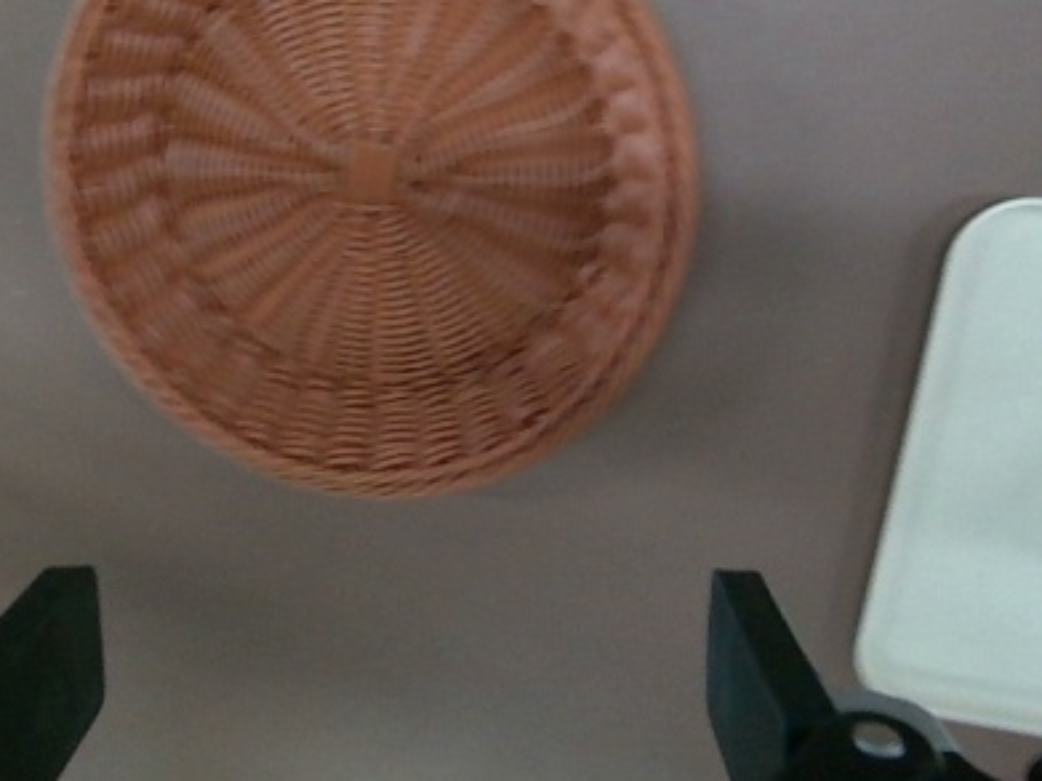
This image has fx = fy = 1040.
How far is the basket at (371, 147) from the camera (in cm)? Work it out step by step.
True size ≈ 29.0 cm
Edges: (49, 166), (694, 166)
Apparent size = 694 − 49 = 645 px
Depth = focal length × true size ÷ apparent size = 1040 × 29.0 ÷ 645 = 46.8 cm
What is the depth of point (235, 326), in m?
0.52
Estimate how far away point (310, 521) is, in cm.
55.5
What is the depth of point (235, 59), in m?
0.49
